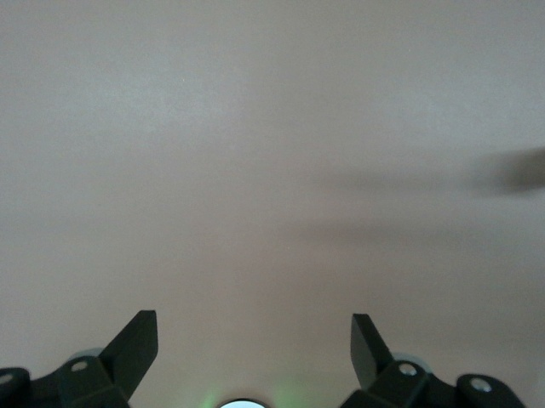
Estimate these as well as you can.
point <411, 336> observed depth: 26.3 inches
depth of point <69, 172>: 23.1 inches
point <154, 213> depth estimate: 23.9 inches
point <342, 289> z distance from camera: 25.3 inches
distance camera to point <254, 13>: 21.2 inches
